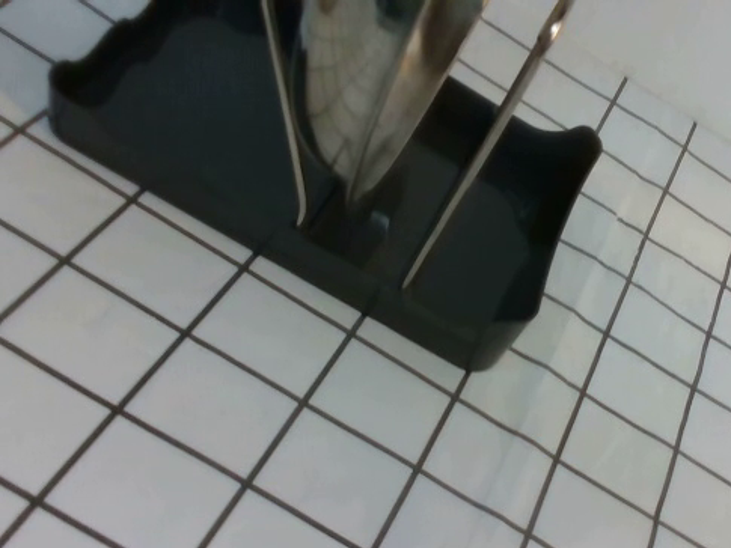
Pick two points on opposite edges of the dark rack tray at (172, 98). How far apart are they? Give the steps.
True size ≈ 21.7 cm
Opposite edges: (56, 65), (550, 257)
Size in pixels = sqrt((550 - 56)^2 + (257 - 65)^2) = 530 px
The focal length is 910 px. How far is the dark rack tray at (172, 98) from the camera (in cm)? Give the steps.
Distance from the camera = focal length * true size / size in pixels = 910 * 21.7 / 530 = 37.3 cm
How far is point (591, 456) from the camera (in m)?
0.380
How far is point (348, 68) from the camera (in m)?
0.284
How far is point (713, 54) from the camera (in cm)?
51.7
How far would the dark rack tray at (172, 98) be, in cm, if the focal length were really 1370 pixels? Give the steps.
Distance from the camera = focal length * true size / size in pixels = 1370 * 21.7 / 530 = 56.1 cm
